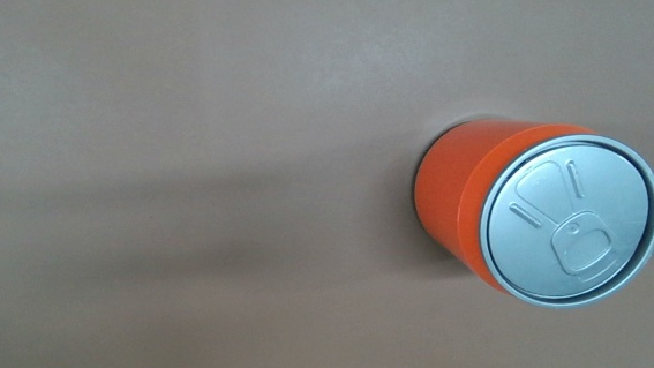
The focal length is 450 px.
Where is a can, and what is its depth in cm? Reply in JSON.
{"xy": [542, 205], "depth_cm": 40.2}
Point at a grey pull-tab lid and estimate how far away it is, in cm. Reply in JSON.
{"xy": [568, 219], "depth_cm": 40.4}
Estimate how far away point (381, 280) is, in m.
0.638
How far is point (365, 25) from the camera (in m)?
0.557
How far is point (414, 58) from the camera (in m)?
0.565
